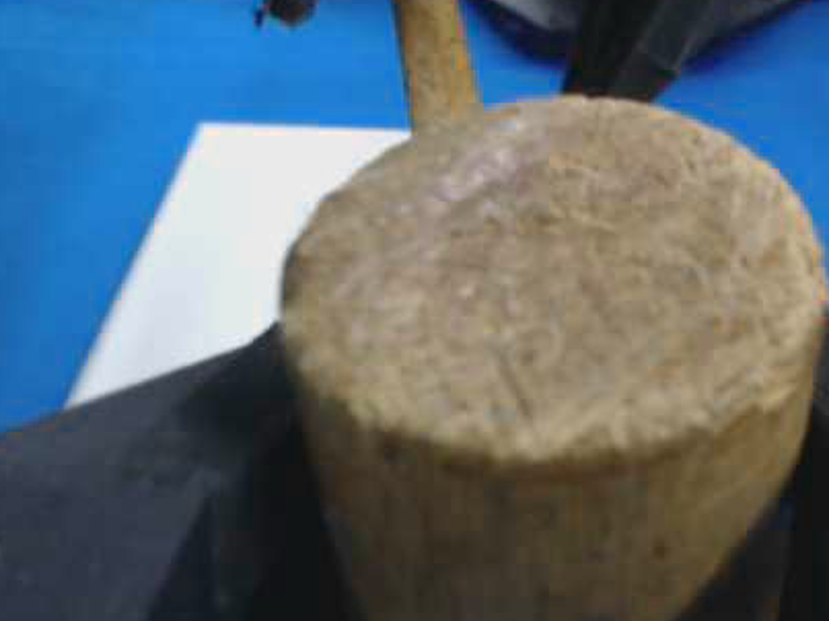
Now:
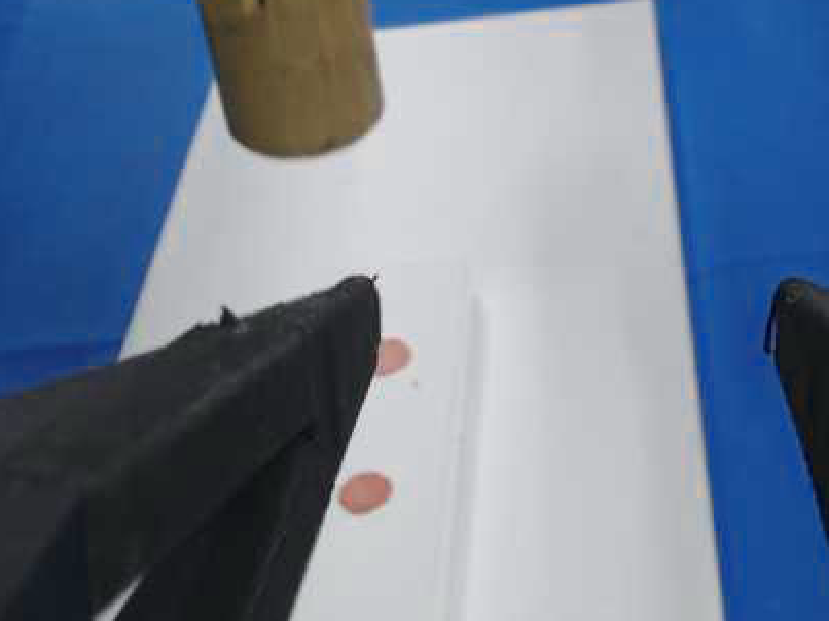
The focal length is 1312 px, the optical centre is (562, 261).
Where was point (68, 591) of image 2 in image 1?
on the gripper
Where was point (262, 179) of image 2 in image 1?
[218, 297]
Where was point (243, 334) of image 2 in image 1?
on the gripper
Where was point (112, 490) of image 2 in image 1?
on the gripper
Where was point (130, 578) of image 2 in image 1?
on the gripper
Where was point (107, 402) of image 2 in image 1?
on the gripper
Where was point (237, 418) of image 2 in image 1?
on the gripper
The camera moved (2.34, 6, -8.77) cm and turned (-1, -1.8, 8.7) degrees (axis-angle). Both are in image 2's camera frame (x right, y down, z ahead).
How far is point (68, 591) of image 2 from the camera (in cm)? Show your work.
Match in image 1: it moves with the camera, so can't triangulate
Depth by eye: about 9.0 cm
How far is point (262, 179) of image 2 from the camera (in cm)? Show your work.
Match in image 1: (218, 297)
Lens distortion: small
Corrected for the turn = (218, 297) rotated by (1, 1.8, -8.7) degrees = (269, 322)
Shift in y = 322 - 179 = 143 px
Pixels from centre = 322 - 261 = 61 px
Depth = (focal length * move down - pixels from centre * move ahead) / shift = (1312 * 6 - 61 * (-8.77)) / 143 = (7872 - (-534.97)) / 143 = 8406.97 / 143 = 58.8 cm
